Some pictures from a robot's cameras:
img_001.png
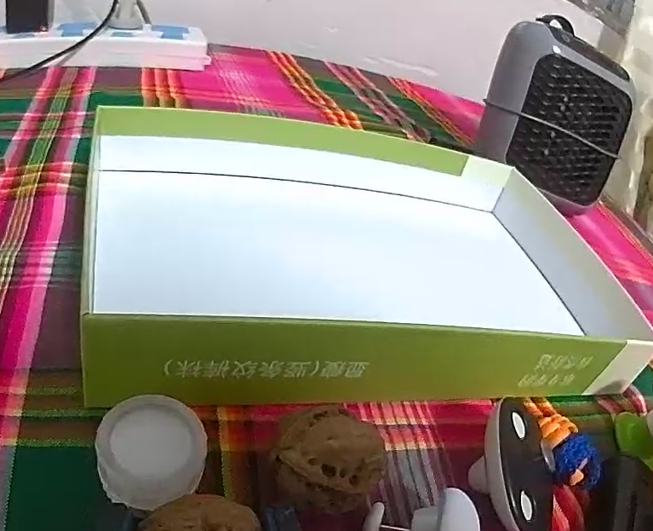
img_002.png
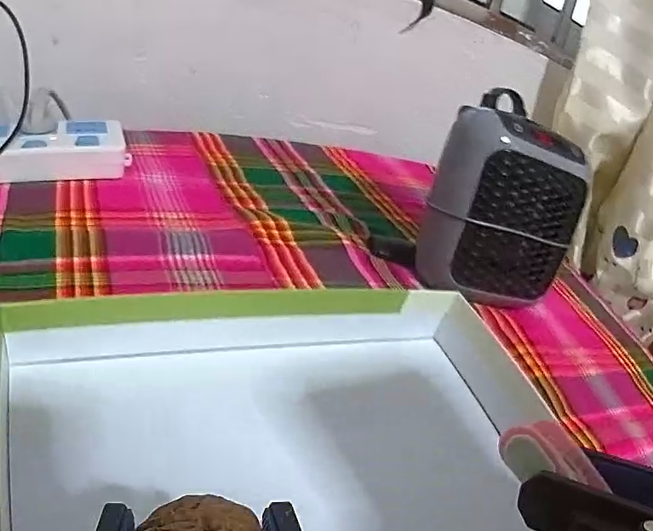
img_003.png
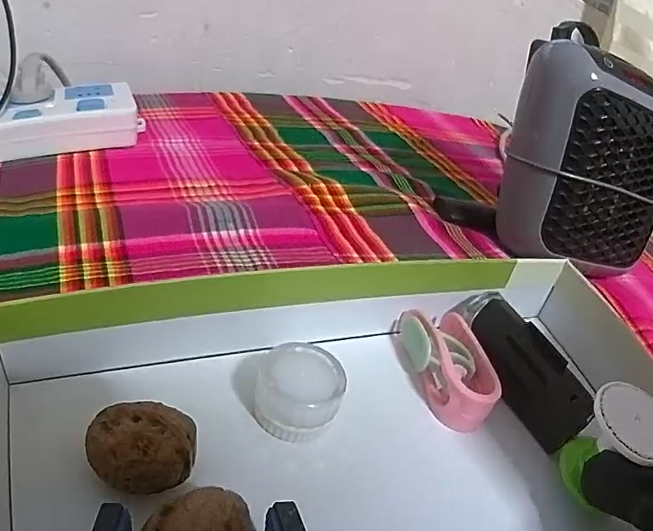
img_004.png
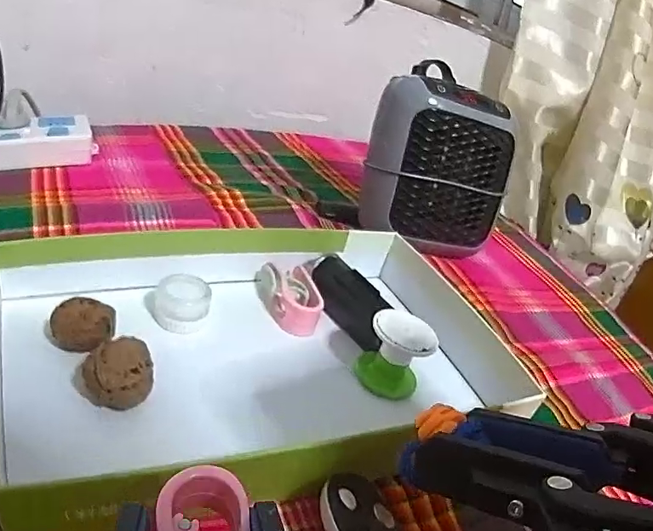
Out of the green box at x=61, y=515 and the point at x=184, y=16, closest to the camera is the green box at x=61, y=515.
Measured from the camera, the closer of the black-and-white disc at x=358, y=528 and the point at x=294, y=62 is the black-and-white disc at x=358, y=528.
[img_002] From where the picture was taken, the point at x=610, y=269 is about 75.9 centimetres away.
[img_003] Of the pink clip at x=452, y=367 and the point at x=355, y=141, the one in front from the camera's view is the pink clip at x=452, y=367.
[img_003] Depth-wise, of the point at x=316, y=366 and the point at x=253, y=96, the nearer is the point at x=316, y=366.
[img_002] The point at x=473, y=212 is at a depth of 32.7 centimetres.
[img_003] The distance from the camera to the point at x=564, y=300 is 23.3 centimetres.
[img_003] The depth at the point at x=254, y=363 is 17.8 centimetres.
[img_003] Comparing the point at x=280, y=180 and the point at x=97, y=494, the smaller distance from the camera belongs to the point at x=97, y=494.
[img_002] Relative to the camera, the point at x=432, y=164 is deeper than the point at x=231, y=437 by 44.0 centimetres.
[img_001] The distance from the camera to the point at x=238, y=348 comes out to 13.3 centimetres.
